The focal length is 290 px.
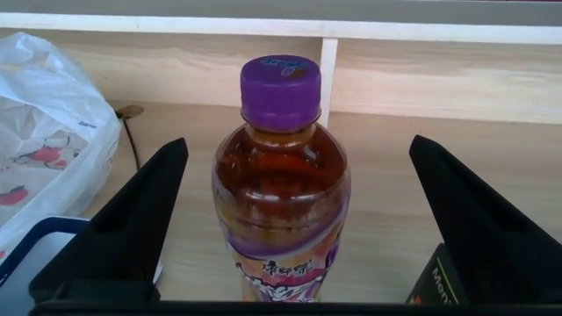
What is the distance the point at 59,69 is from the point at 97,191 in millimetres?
145

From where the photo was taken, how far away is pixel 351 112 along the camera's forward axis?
0.496m

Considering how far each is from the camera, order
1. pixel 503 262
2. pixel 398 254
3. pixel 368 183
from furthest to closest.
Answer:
pixel 368 183 → pixel 398 254 → pixel 503 262

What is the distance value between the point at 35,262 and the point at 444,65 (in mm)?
523

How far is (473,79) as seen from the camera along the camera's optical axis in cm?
42.8

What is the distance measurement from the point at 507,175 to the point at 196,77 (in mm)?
485

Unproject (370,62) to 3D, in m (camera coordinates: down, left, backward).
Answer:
(-0.146, -0.142, -0.440)

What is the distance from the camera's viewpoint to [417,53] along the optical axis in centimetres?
41.8

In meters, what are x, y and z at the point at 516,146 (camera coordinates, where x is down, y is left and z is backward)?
(-0.017, -0.355, -0.420)

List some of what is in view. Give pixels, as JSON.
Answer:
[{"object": "purple-capped bottle", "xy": [283, 175]}]

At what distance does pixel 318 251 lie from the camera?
12.1cm

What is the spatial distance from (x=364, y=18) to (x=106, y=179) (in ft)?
1.233

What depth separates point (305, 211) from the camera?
102 millimetres

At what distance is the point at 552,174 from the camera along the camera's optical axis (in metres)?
0.376

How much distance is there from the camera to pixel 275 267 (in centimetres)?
12.0

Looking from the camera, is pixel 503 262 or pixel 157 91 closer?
pixel 503 262

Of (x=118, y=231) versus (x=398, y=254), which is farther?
(x=398, y=254)

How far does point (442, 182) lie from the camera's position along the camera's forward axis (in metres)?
0.101
